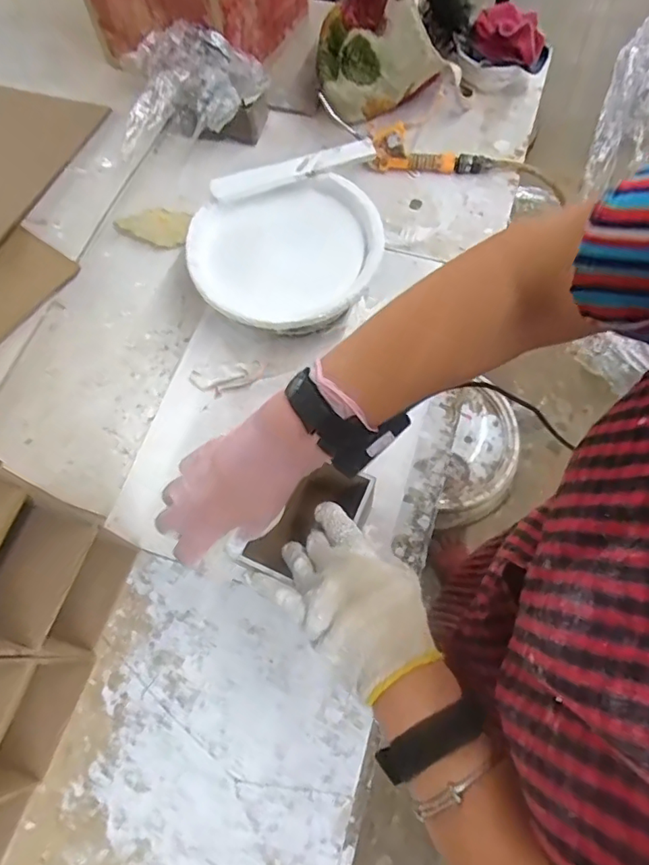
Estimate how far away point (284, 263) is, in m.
0.600
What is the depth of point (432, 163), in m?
0.721
